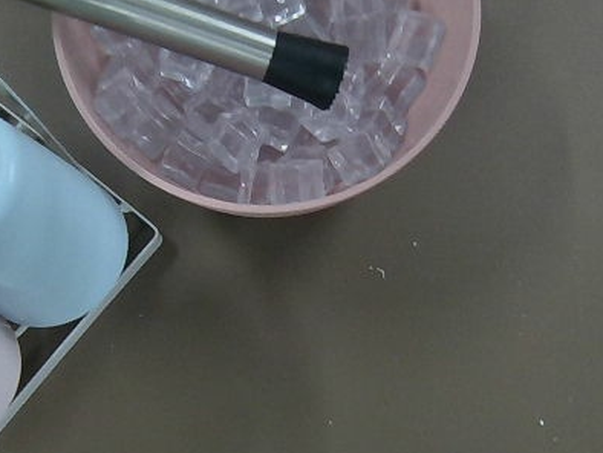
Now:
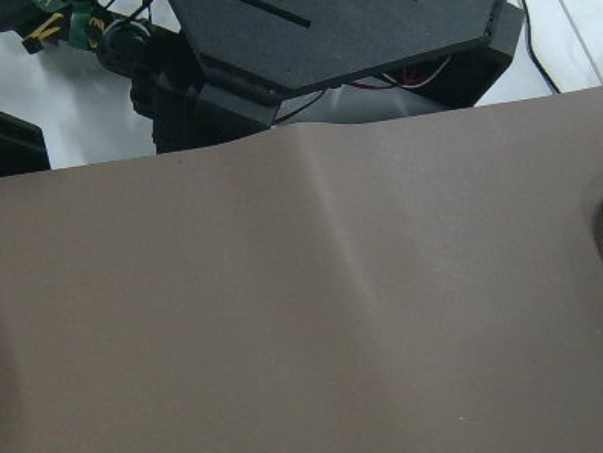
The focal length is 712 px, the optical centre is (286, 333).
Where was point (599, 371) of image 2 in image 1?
out of view
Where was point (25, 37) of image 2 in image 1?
out of view
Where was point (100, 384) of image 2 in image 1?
out of view
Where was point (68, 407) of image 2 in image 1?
out of view
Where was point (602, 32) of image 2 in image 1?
out of view
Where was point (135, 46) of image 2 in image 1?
out of view
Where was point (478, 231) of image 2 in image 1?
out of view
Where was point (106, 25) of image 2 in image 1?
out of view
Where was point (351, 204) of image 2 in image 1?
out of view
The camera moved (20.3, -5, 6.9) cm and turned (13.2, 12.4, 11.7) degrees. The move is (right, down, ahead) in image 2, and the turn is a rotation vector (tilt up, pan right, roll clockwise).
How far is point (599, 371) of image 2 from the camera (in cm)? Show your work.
In image 1: out of view, so can't triangulate
Estimated depth ≈ 45.4 cm
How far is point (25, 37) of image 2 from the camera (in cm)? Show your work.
In image 1: out of view, so can't triangulate
Estimated depth ≈ 56.1 cm
